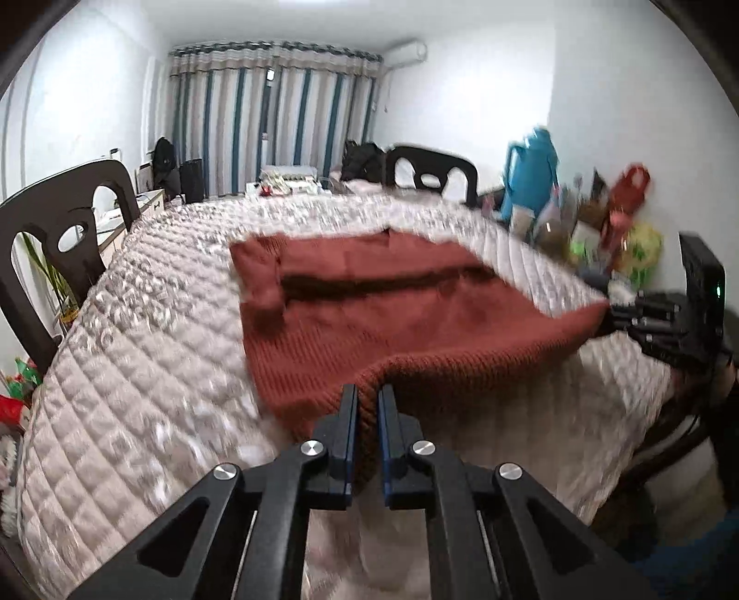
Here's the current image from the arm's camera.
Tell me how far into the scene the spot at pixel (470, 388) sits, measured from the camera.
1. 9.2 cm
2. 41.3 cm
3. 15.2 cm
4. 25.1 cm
3. 15.2 cm
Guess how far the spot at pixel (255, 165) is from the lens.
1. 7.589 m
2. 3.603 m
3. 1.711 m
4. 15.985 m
2. 3.603 m
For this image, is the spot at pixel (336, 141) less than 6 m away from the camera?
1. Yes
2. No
1. Yes
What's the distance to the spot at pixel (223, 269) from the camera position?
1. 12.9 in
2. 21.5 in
1. 12.9 in
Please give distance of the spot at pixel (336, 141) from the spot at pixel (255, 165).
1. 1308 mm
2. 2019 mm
1. 1308 mm
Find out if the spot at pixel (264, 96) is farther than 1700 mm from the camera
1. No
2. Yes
2. Yes
